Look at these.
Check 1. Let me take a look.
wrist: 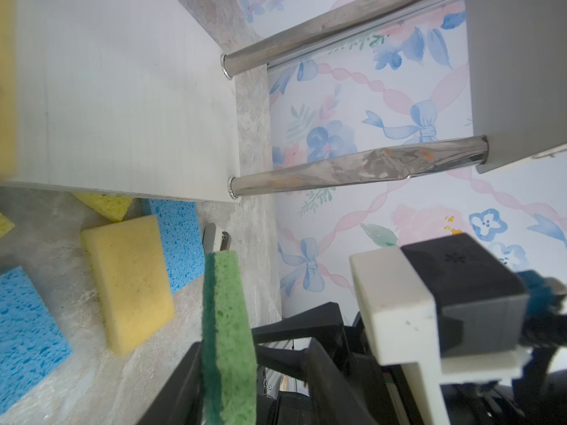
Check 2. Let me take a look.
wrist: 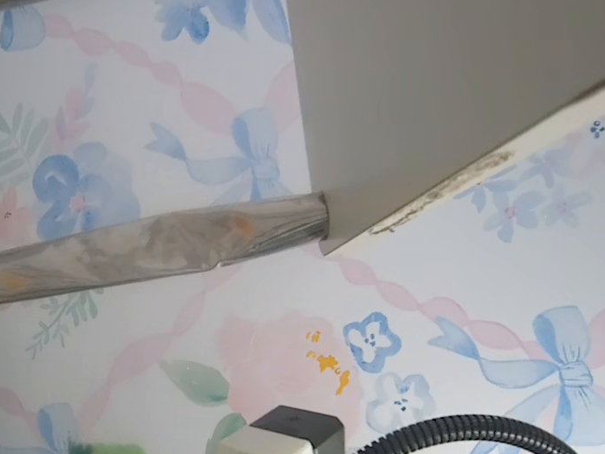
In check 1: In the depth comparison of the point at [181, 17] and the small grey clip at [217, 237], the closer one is the point at [181, 17].
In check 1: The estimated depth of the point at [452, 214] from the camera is 570mm.
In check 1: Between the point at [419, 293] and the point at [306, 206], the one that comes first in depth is the point at [419, 293].
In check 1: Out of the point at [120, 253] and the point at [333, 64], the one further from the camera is the point at [333, 64].
